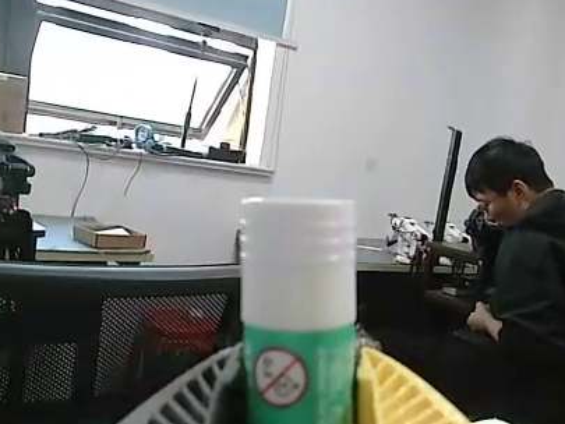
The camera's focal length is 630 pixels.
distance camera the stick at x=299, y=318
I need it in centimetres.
About 10.8cm.
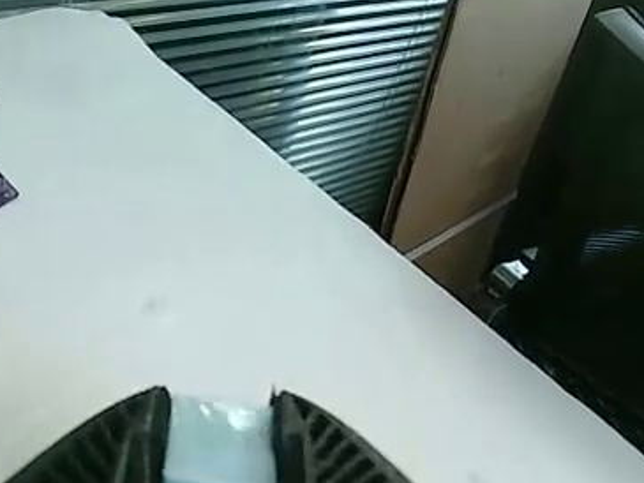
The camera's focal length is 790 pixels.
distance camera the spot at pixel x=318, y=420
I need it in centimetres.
About 12.8cm.
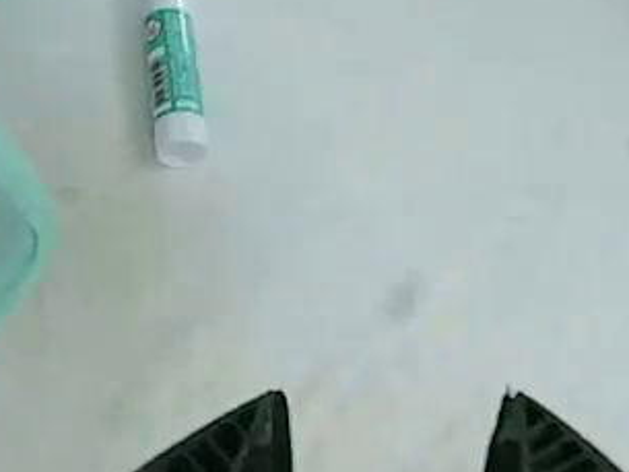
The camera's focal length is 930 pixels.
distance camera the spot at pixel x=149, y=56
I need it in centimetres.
About 38.3cm.
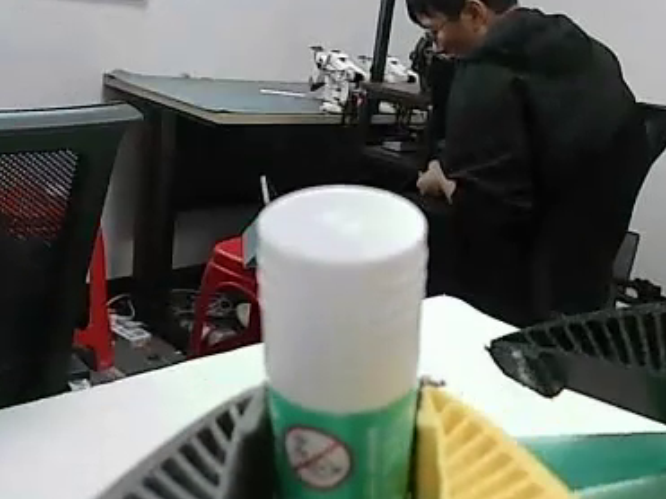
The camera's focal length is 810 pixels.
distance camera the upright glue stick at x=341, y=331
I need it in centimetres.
About 10.0cm.
